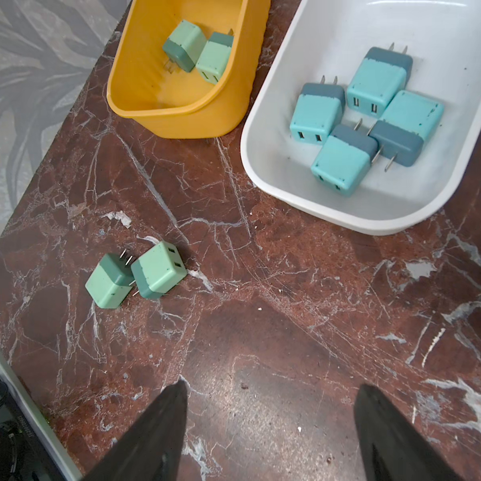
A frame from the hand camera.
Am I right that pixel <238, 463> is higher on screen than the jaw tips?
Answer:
no
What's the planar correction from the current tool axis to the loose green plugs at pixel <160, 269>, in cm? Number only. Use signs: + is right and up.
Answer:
(-11.2, -5.8)
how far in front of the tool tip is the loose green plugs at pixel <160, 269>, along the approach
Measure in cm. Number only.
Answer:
17.2
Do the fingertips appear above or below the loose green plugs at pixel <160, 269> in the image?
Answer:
below
